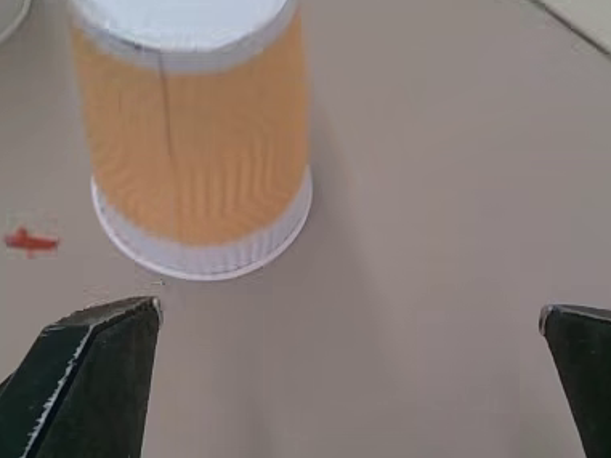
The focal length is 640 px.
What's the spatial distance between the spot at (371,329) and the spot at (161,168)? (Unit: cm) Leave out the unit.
8.5
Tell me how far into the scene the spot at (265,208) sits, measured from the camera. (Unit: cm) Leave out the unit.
19.5
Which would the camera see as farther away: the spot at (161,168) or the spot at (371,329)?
spot at (371,329)
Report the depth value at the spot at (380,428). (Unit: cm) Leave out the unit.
18.6
